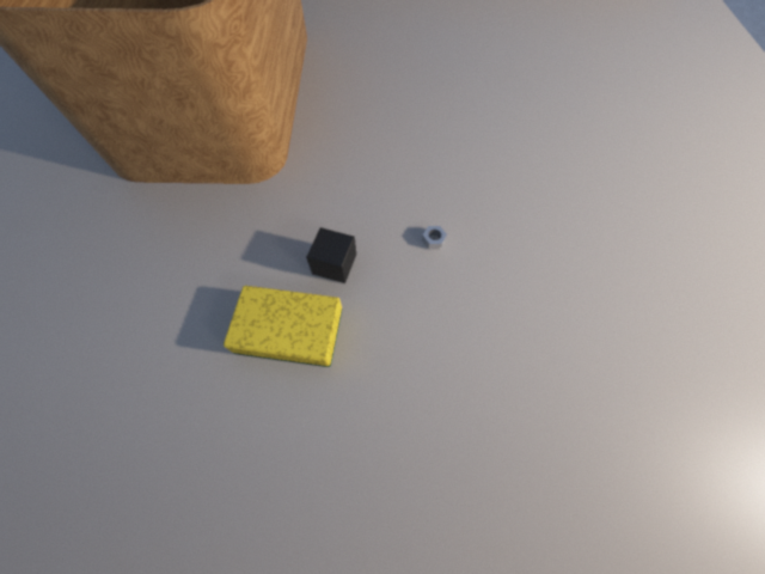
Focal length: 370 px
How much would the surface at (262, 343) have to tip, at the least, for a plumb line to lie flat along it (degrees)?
About 88 degrees.
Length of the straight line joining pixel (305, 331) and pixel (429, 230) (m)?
About 0.193 meters.
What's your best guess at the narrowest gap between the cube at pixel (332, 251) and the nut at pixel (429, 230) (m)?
About 0.083 meters.
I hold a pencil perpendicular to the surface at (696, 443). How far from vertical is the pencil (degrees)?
About 0 degrees.
